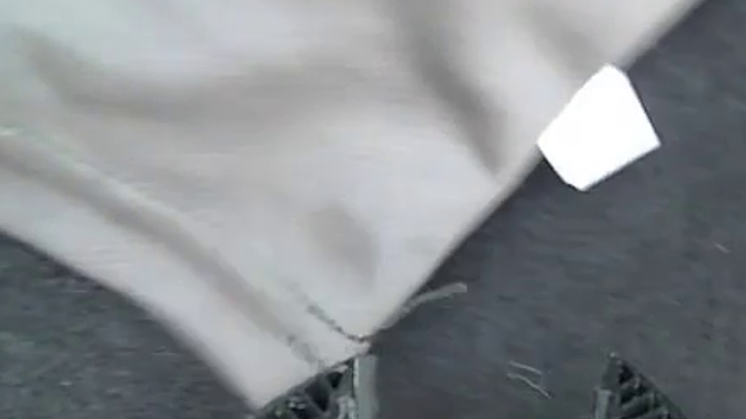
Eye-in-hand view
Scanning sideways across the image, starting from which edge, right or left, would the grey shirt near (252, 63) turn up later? Right
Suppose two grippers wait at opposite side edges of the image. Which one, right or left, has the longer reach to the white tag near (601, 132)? Left
